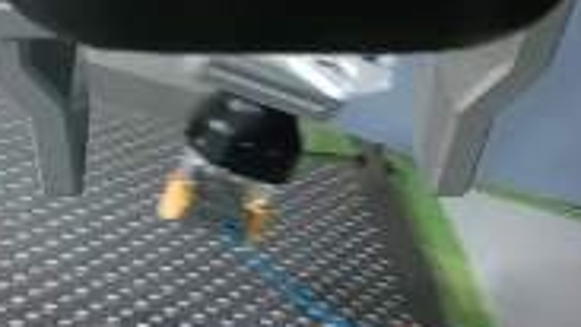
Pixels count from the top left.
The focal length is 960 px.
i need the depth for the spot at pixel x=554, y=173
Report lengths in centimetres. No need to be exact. 104cm
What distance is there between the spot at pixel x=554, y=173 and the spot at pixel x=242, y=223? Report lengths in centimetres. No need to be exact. 52cm
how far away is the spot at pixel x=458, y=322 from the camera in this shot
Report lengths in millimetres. 758mm
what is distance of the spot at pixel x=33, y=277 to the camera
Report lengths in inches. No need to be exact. 23in
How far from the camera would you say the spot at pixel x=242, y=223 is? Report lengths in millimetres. 627mm
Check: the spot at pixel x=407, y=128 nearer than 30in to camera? no
